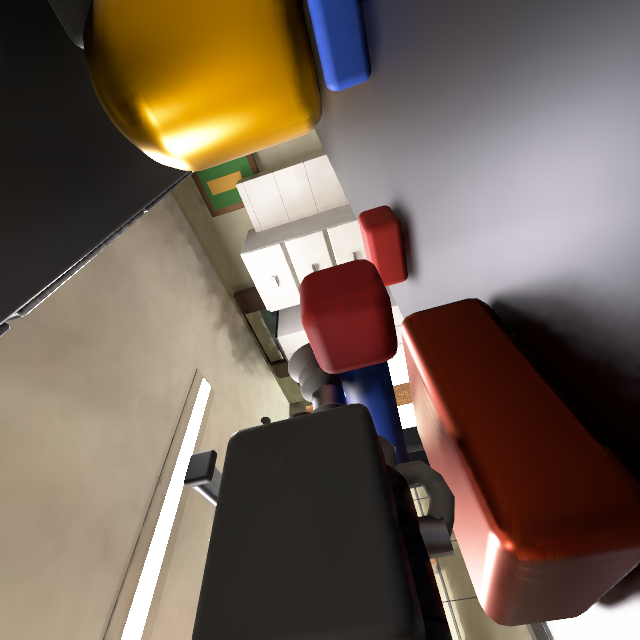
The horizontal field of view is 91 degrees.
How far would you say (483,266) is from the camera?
16.7 centimetres

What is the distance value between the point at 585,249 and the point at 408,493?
8.9cm

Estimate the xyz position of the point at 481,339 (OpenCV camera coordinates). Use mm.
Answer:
(76, 9, 147)

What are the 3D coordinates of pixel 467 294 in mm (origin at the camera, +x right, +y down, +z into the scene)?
(95, -16, 200)

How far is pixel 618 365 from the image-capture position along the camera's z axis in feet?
0.31

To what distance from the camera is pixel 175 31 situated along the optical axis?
67.6cm

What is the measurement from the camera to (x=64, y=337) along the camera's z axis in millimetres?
2156

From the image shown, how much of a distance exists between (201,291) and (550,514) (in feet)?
15.07

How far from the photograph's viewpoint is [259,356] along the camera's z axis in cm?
594.5

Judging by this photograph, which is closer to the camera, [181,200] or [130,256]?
[130,256]

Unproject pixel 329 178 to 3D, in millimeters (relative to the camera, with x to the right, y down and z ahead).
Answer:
(120, -1785, 3926)

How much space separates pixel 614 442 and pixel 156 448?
126.72 inches

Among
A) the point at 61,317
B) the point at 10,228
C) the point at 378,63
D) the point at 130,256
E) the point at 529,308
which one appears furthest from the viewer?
the point at 130,256

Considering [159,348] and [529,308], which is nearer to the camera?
[529,308]

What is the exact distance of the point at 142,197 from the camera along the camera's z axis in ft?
4.85

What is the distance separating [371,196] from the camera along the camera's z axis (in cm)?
49.4

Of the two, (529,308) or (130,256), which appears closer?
(529,308)

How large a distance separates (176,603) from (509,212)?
11.564 ft

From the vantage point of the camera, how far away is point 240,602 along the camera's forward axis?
4.4 centimetres

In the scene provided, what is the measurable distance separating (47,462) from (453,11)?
8.464ft

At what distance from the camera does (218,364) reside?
4.25 m

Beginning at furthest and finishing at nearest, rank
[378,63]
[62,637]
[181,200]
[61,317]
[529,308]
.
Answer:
[181,200]
[61,317]
[62,637]
[378,63]
[529,308]

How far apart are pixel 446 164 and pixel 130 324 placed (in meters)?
3.18
